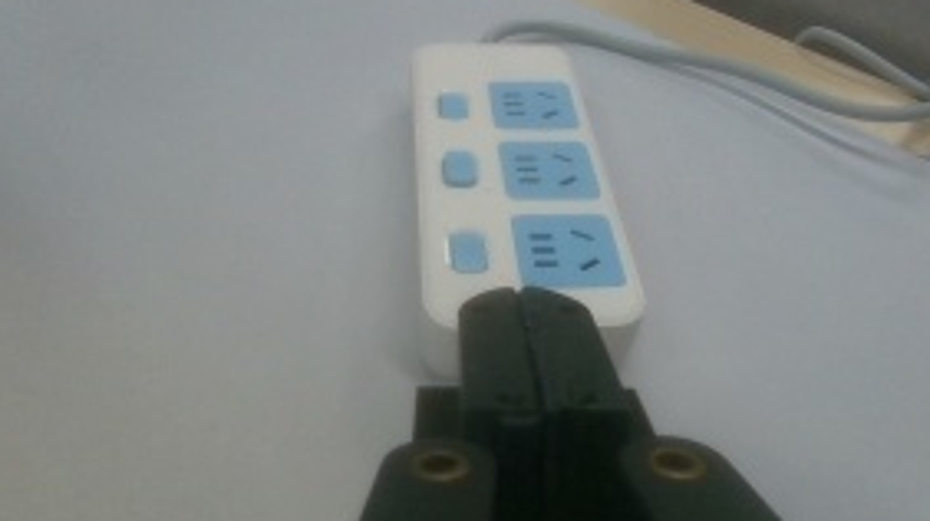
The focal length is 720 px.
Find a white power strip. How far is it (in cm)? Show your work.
Position in the image: (516, 202)
Opposite edges: (421, 210), (612, 202)
Apparent span = √((612 - 421)² + (210 - 202)²) = 191 px
True span ≈ 6.8 cm
Distance = focal length × true span / apparent span = 720 × 6.8 / 191 = 25.6 cm
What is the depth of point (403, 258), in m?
0.275
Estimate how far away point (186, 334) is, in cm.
24.6
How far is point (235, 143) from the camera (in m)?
0.317
